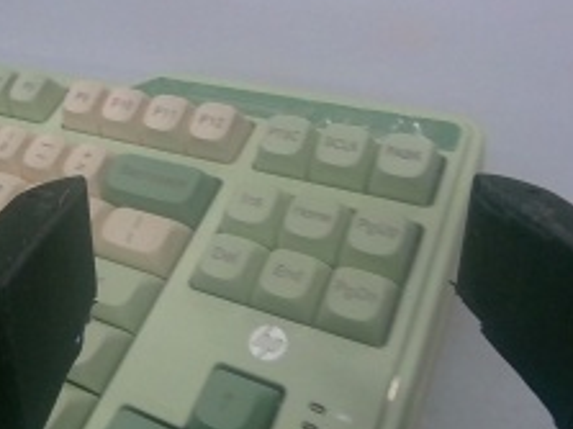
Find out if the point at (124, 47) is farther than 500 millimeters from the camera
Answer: no
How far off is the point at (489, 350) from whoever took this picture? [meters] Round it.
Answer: 0.17 meters
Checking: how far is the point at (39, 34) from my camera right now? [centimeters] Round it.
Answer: 32 centimeters
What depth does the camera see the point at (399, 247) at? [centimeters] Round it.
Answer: 15 centimeters
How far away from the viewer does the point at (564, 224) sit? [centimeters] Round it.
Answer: 8 centimeters
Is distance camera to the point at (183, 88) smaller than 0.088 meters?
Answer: no
